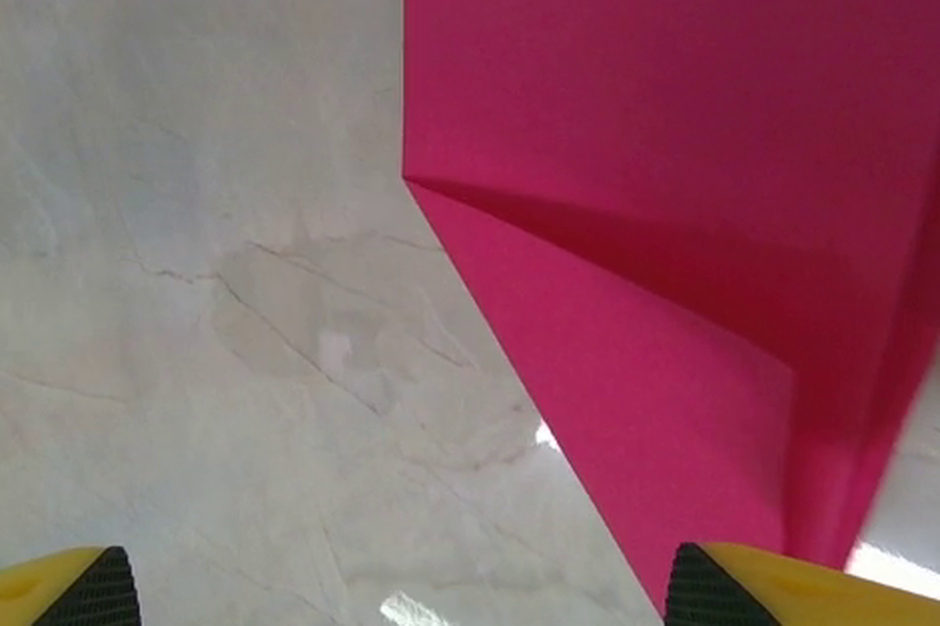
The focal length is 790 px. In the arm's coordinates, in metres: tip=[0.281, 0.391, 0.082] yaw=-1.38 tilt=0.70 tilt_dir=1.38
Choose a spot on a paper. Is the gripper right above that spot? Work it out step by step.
Paper: pixel (701, 36)
Spot straight below the gripper: (619, 421)
Error right in the image ≈ 0.011 m
Error up in the image ≈ 0.066 m
Image right, in the arm's axes = (cos(yaw), sin(yaw)) = (cos(-1.38), sin(-1.38)) = (0.190, -0.982)
Image up, in the arm's axes = (-sin(yaw), cos(yaw)) = (0.982, 0.190)
Move = error right × image right + error up × image up = 0.011 × (0.190, -0.982) + 0.066 × (0.982, 0.190) = (0.067, 0.002) m
Goal = tip + move = (0.281, 0.391) + (0.067, 0.002) = (0.348, 0.393) m
Distance to move = √(0.067² + 0.002²) = 0.067 m
Lined up (within 0.02 m)? 0.067 ≥ 0.02, so no
